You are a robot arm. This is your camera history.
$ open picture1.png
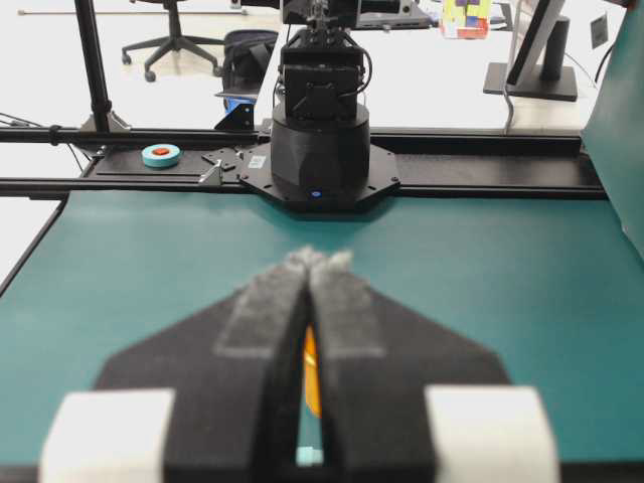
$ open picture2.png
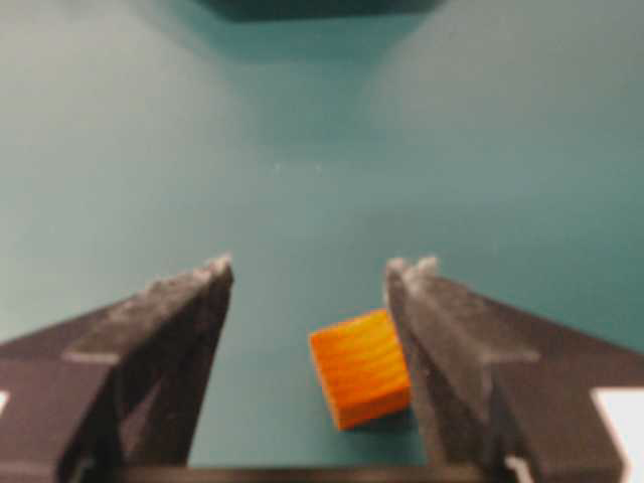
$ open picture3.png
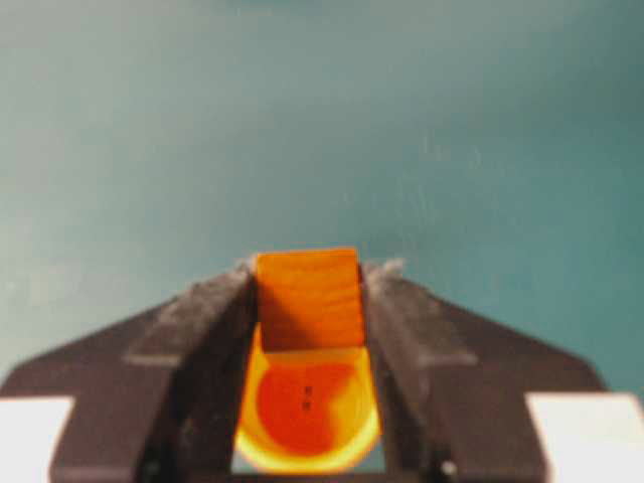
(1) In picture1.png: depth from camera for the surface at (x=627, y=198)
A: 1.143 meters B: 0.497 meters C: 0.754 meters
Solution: C
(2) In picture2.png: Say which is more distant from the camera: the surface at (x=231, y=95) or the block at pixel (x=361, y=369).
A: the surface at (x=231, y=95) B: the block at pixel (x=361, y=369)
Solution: A
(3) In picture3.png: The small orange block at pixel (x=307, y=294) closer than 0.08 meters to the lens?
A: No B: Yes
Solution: A
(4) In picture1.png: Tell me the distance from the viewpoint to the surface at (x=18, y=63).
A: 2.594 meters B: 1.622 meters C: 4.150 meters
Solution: A
